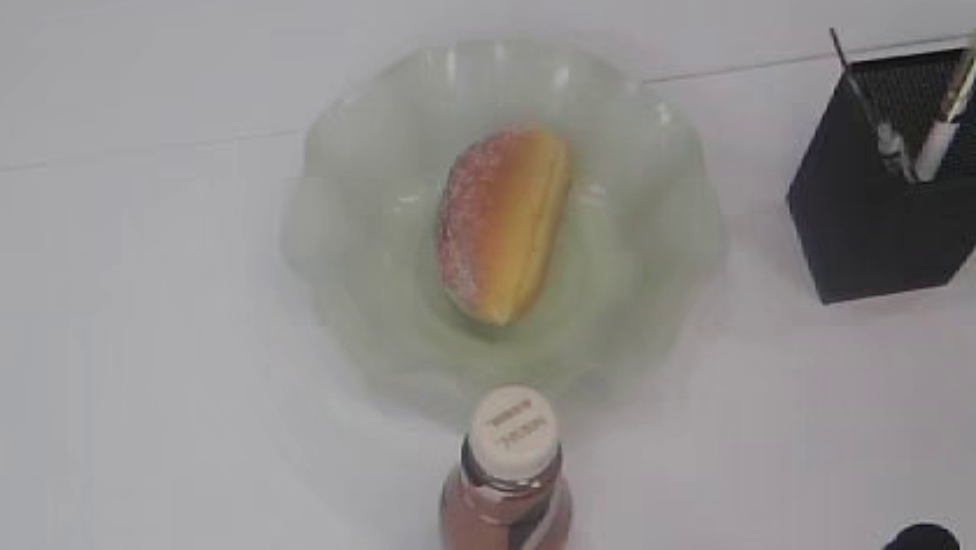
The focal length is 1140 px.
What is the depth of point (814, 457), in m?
0.576
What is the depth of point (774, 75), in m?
0.677
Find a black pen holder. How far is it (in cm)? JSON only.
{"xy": [911, 173], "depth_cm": 52.7}
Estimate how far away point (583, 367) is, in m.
0.564
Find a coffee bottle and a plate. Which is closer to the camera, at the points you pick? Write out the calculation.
Coffee bottle: pixel (506, 504), depth: about 42.5 cm
Plate: pixel (357, 238), depth: about 59.6 cm
Compare the depths: 42.5 < 59.6
Answer: coffee bottle
